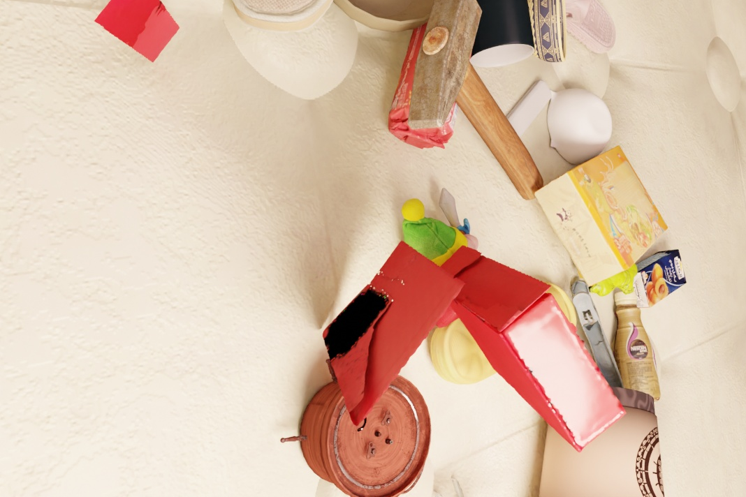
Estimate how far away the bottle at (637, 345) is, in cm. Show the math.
Edge pixels: (622, 292), (641, 392)
True size across the view ≈ 15.2 cm
Apparent size = √((641 − 622)² + (392 − 292)²) = 102 px
Focal length ≈ 640 px
Depth = focal length × true size / apparent size = 640 × 15.2 / 102 = 95.4 cm
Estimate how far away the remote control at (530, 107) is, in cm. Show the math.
Edge pixels: (548, 85), (512, 127)
True size across the view ≈ 7.6 cm
Apparent size = √((548 − 512)² + (127 − 85)²) = 55 px
Depth = focal length × true size / apparent size = 640 × 7.6 / 55 = 88.4 cm
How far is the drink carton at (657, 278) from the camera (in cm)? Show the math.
Edge pixels: (633, 285), (684, 273)
True size across the view ≈ 8.4 cm
Apparent size = √((684 − 633)² + (285 − 273)²) = 52 px
Depth = focal length × true size / apparent size = 640 × 8.4 / 52 = 103.4 cm
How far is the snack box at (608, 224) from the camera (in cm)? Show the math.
Edge pixels: (574, 167), (632, 265)
True size across the view ≈ 15.8 cm
Apparent size = √((632 − 574)² + (265 − 167)²) = 114 px
Depth = focal length × true size / apparent size = 640 × 15.8 / 114 = 88.7 cm
